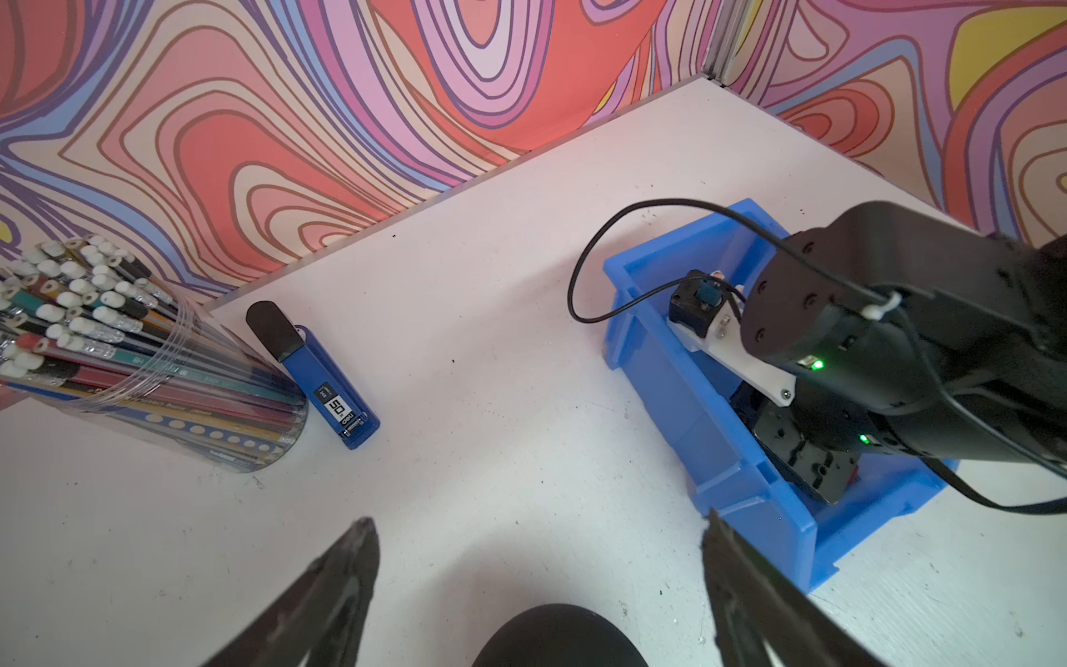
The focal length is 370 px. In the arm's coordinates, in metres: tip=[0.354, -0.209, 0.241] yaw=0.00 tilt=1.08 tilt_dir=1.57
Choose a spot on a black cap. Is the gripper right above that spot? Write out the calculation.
Black cap: pixel (561, 640)
Spot straight below the gripper: (535, 584)
Error right in the image ≈ 0.013 m
Error up in the image ≈ -0.026 m
Image right, in the arm's axes = (cos(yaw), sin(yaw)) = (cos(0.00), sin(0.00)) = (1.000, 0.000)
Image up, in the arm's axes = (-sin(yaw), cos(yaw)) = (0.000, 1.000)
Move = error right × image right + error up × image up = 0.013 × (1.000, 0.000) + (-0.026) × (0.000, 1.000) = (0.013, -0.026) m
New position = tip + move = (0.354, -0.209) + (0.013, -0.026) = (0.367, -0.235) m
Length of the move = √(0.013² + (-0.026)²) = 0.029 m
Lined up (within 0.02 m)? 0.029 ≥ 0.02, so no
